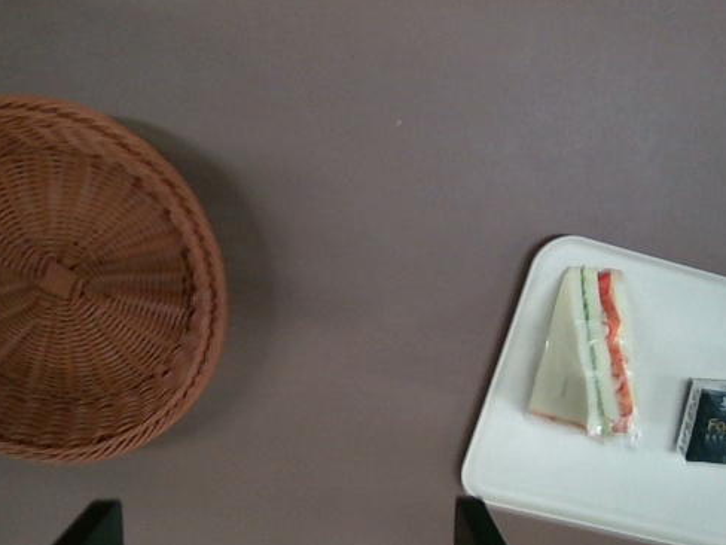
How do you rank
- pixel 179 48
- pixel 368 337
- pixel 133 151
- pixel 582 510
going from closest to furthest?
pixel 133 151 < pixel 179 48 < pixel 368 337 < pixel 582 510

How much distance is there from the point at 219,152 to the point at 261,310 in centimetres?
13.9

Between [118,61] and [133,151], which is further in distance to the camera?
[118,61]

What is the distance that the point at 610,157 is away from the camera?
0.485m

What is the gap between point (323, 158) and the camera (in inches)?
18.99

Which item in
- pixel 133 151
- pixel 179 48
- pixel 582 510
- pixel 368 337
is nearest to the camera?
pixel 133 151

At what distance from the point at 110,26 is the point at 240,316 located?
25.6 centimetres

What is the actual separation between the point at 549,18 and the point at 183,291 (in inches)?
14.73

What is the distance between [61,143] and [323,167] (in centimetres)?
20.7

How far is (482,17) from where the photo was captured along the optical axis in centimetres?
46.0

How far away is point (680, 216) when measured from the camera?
49.6 centimetres

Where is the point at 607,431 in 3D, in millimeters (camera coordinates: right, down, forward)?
(181, 117, 422)

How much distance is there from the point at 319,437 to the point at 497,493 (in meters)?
0.180

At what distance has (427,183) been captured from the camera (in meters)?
0.488

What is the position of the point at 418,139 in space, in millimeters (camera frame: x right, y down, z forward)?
(46, -111, 480)

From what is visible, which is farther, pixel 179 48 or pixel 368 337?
pixel 368 337

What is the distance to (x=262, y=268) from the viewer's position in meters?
0.502

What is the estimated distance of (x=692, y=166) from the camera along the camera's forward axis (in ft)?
1.597

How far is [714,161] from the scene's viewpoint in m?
0.486

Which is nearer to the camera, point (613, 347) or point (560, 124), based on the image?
point (613, 347)

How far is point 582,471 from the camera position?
544 millimetres

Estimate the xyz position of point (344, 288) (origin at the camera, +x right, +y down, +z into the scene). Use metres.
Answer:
(-0.016, 0.014, 0.506)

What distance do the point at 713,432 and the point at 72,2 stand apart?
0.651 metres
